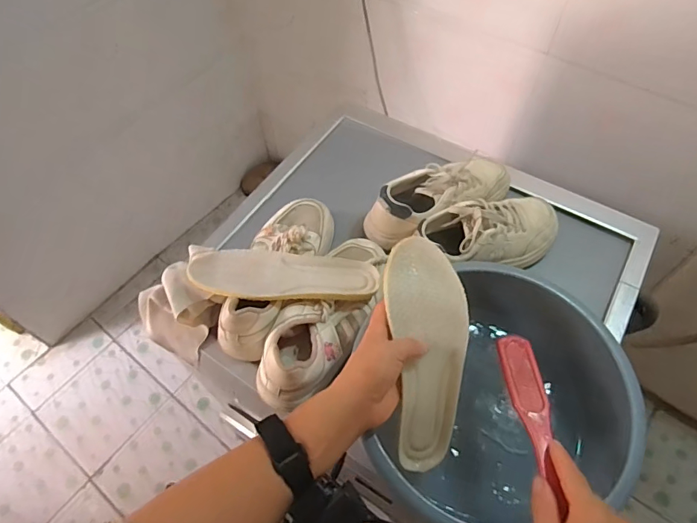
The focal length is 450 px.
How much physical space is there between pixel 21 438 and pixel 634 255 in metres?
1.630

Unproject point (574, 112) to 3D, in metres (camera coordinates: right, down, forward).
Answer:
(0.490, -0.323, 0.980)

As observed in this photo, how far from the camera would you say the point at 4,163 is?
4.277 feet

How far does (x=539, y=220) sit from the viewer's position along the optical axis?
0.657 m

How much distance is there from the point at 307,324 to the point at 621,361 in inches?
13.89

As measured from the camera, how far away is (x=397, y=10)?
1041mm

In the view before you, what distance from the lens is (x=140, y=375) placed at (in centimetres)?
141.4

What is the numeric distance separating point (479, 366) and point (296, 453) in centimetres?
27.6

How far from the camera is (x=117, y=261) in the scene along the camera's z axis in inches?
63.50

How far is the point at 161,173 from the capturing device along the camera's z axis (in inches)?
63.99

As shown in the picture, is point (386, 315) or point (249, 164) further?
point (249, 164)

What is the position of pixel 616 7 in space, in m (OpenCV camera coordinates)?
(0.477, -0.453, 0.804)

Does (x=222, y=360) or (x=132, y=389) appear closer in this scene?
(x=222, y=360)

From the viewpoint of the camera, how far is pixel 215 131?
1.617 metres

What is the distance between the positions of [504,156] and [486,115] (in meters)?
0.113

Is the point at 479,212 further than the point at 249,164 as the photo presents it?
No

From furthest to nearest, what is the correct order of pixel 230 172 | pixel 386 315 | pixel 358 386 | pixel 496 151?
pixel 230 172
pixel 496 151
pixel 386 315
pixel 358 386

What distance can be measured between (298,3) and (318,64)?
193mm

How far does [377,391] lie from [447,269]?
152mm

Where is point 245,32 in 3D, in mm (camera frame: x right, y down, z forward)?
(-322, -719, 1414)

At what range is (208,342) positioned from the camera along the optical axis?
2.013 feet

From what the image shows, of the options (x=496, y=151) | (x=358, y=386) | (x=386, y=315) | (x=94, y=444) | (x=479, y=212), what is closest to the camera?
(x=358, y=386)

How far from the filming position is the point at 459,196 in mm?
656
